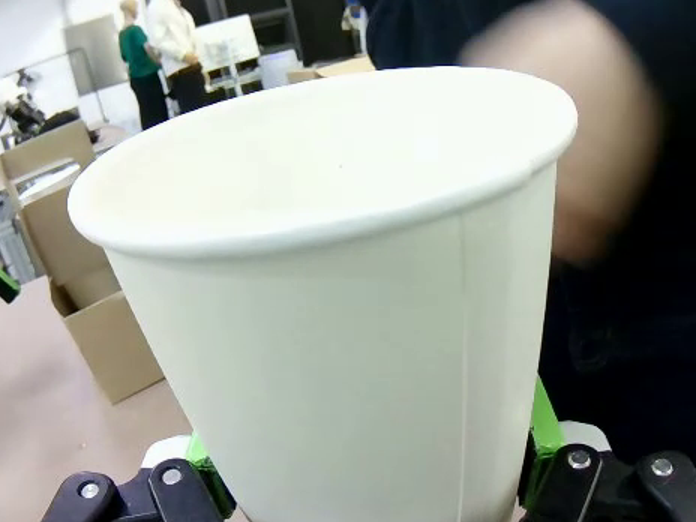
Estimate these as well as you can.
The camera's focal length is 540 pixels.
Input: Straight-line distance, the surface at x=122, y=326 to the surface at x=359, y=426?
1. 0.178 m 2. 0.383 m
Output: 2. 0.383 m
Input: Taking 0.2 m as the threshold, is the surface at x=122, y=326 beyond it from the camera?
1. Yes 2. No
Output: 1. Yes
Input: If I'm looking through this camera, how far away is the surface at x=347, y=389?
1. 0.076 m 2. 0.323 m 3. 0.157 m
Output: 1. 0.076 m
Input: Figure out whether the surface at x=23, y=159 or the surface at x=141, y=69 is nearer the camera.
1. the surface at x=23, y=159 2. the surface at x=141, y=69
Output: 1. the surface at x=23, y=159
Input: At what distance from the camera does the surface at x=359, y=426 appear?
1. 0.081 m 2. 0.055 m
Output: 1. 0.081 m
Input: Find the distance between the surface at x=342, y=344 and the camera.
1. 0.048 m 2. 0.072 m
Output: 2. 0.072 m
